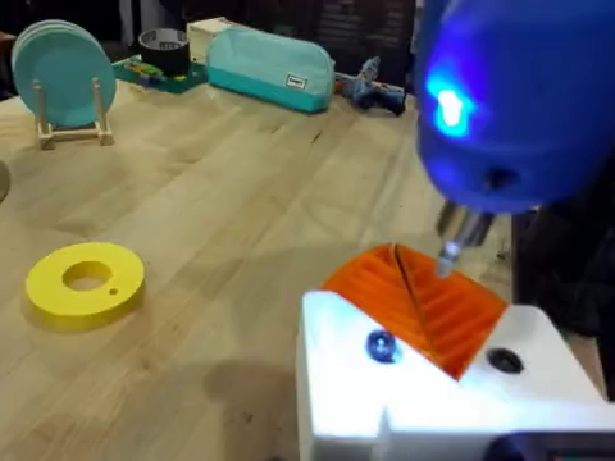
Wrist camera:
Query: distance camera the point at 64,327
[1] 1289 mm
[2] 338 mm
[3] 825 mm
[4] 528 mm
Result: [2] 338 mm
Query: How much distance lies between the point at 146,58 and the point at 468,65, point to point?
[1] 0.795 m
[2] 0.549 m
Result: [1] 0.795 m
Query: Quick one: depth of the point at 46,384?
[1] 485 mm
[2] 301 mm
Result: [2] 301 mm
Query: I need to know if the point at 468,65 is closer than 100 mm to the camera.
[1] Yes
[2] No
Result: [1] Yes
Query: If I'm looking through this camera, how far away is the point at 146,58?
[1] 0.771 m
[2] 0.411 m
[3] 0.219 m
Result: [1] 0.771 m
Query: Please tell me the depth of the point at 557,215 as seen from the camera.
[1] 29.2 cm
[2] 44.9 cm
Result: [2] 44.9 cm
